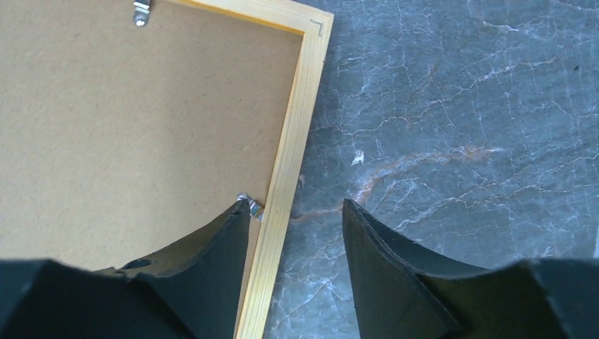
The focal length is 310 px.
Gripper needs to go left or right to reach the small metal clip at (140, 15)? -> left
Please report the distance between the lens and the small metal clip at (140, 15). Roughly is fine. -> ~16 centimetres
